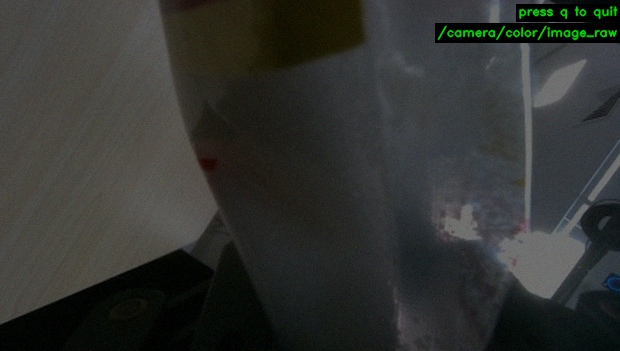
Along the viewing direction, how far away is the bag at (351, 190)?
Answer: Approx. 6.8 centimetres.
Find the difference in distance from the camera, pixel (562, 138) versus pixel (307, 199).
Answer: Approx. 213.2 centimetres.
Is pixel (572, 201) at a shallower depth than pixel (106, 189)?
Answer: No.
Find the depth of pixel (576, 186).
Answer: Approx. 203.4 centimetres.
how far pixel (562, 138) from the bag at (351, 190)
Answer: Approx. 277.3 centimetres.
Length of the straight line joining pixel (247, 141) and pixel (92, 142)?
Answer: Approx. 23.2 centimetres.
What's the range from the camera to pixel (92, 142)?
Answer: Approx. 24.4 centimetres.
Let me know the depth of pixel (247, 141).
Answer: Approx. 7.0 centimetres.
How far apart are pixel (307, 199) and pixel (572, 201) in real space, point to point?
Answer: Approx. 259.2 centimetres.
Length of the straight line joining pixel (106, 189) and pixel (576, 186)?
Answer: Approx. 258.8 centimetres.
